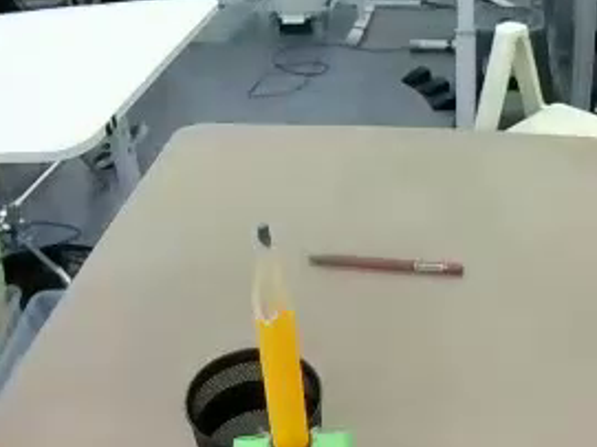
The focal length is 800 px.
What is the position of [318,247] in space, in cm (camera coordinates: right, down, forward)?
(1.9, 2.3, 75.5)

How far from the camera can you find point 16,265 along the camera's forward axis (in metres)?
2.10

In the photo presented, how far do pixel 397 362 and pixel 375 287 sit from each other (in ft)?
0.31

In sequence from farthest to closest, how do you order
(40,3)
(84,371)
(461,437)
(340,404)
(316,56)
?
(40,3) → (316,56) → (84,371) → (340,404) → (461,437)

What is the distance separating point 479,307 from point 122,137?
698 millimetres

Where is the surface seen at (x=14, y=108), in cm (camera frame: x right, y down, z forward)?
(-41.0, -17.0, 110.3)

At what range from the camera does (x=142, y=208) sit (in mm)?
844

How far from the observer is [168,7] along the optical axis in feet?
4.61

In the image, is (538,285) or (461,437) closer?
(461,437)

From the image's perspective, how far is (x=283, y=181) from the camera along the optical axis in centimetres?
85.8

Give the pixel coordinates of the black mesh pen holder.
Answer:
(236, 401)

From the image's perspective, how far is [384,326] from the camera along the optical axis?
2.139ft

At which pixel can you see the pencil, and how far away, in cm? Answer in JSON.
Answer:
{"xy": [283, 368], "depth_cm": 15.1}

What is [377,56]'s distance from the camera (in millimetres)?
3376

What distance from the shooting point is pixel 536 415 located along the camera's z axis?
21.95 inches

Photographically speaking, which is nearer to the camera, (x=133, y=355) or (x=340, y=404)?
(x=340, y=404)

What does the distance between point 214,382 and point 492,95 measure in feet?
3.37

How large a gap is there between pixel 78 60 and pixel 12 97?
0.14m

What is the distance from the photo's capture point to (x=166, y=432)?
57.6 cm
